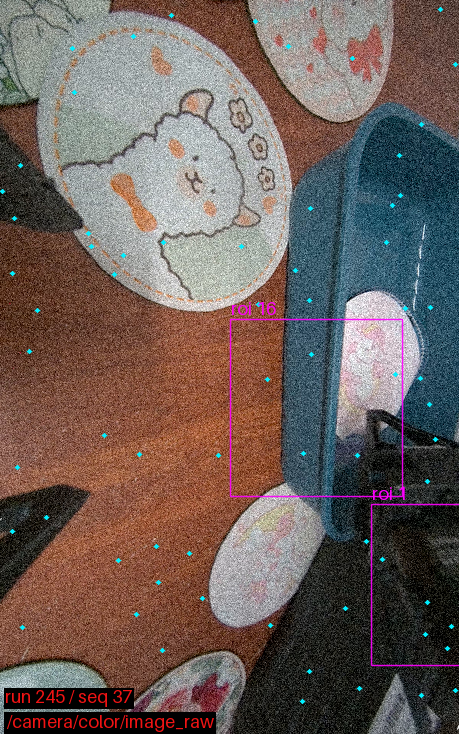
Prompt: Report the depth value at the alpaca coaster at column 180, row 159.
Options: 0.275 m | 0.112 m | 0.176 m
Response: 0.176 m

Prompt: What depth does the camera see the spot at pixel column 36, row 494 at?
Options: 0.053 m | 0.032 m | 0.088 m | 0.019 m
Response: 0.088 m

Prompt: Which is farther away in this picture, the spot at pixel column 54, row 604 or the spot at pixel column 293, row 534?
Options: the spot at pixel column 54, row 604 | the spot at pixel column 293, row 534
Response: the spot at pixel column 293, row 534

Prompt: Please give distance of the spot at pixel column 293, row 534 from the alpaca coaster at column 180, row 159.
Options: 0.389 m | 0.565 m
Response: 0.389 m

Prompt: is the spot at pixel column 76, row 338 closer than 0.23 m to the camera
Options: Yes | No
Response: Yes

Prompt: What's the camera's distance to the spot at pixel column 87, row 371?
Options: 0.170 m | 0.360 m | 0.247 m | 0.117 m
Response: 0.170 m

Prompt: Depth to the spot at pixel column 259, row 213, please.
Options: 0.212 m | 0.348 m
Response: 0.212 m

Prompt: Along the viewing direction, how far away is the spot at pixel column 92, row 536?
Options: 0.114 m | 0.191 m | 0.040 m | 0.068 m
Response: 0.191 m

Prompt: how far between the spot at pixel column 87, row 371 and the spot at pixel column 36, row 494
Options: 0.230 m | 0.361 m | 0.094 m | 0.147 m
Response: 0.094 m

